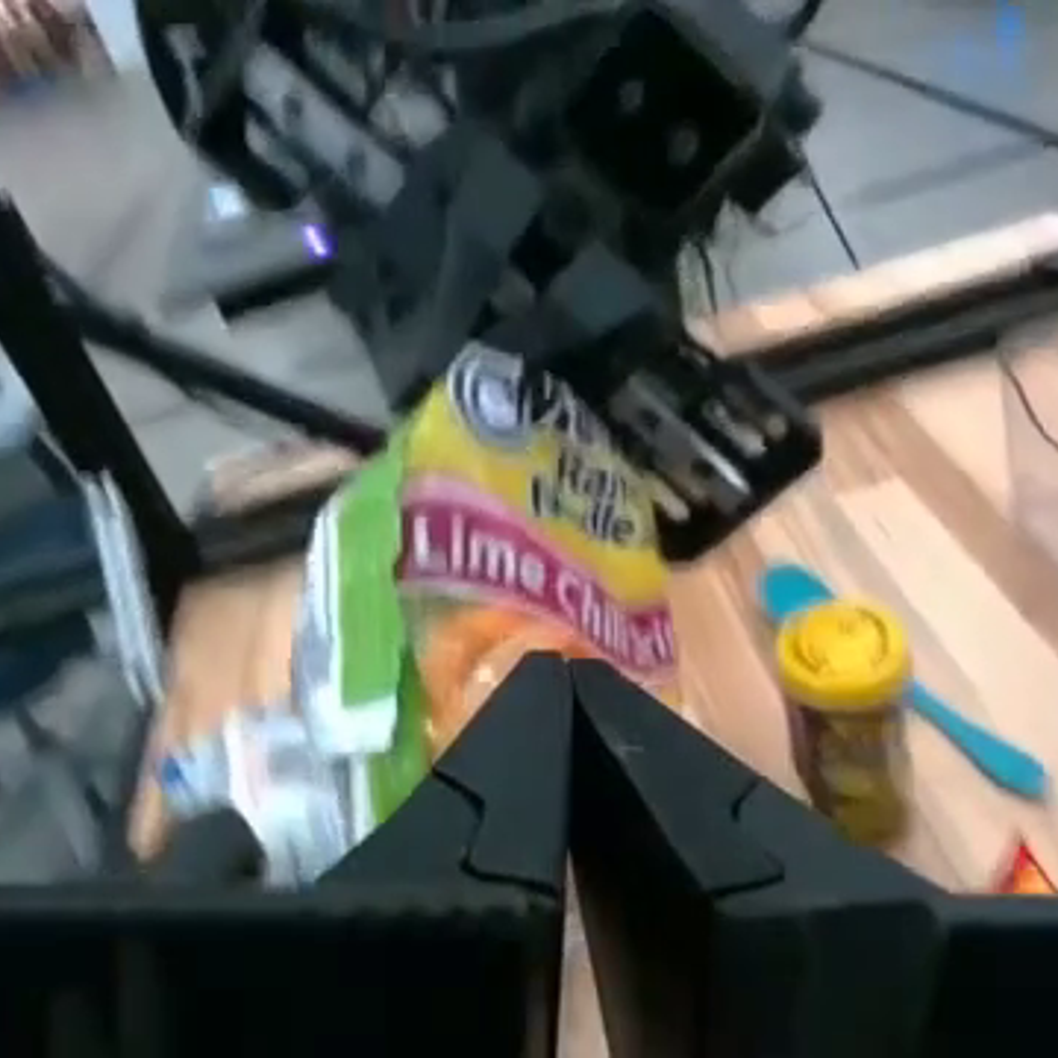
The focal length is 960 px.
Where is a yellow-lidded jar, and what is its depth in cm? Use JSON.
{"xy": [841, 648], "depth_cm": 36.5}
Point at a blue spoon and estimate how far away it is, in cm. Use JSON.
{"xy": [997, 762], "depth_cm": 42.6}
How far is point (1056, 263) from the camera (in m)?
0.72
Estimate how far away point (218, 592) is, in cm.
70.5
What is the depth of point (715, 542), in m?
0.27
